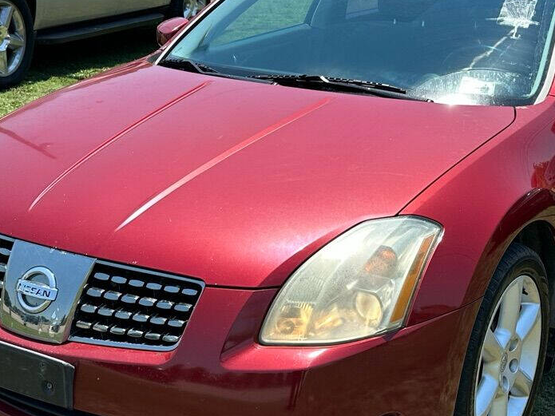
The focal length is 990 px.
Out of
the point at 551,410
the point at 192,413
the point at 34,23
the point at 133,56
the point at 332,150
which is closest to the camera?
the point at 192,413

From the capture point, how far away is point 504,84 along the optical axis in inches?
128

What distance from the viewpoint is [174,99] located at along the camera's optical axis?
331cm

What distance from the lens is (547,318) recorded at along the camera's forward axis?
10.1 feet

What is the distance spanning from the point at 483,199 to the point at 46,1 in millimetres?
5963

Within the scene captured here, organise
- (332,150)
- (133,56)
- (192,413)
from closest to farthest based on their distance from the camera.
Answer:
(192,413)
(332,150)
(133,56)

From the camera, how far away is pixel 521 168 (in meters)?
2.85

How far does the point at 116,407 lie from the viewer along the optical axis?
2.43 m

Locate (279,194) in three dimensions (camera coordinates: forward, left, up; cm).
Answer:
(261, -1, 4)

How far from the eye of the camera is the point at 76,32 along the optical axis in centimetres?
835

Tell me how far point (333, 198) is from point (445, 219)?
30 cm

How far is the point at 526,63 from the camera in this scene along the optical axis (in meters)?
3.31

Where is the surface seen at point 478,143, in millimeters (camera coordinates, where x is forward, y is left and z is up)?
(2850, -584, 188)

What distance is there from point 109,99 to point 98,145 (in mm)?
462

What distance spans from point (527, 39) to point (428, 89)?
1.39 ft

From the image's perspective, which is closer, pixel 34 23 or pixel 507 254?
pixel 507 254

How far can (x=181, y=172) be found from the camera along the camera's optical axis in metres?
2.74

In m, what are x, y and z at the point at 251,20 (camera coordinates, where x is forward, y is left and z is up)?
(4.03, 0.10, 0.77)

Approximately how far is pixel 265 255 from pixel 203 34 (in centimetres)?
179

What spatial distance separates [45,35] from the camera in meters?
8.08

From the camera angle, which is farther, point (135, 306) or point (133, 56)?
point (133, 56)

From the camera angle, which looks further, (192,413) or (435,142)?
(435,142)

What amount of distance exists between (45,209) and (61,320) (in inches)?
13.5
